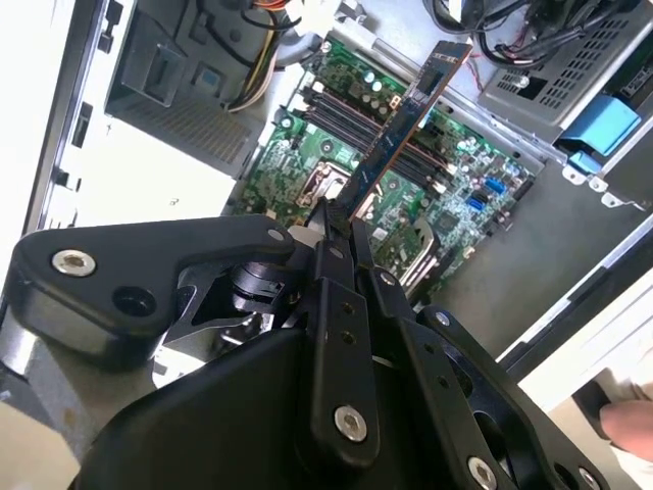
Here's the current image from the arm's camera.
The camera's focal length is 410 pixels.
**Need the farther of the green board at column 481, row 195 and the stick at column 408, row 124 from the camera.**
green board

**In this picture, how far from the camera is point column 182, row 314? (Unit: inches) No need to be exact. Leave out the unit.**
4

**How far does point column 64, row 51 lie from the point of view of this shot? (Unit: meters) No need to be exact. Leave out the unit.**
0.20

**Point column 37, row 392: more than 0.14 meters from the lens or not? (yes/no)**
no

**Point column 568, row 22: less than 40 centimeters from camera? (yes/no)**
yes

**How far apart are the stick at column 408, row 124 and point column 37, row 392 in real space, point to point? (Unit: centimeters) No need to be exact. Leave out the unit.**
14

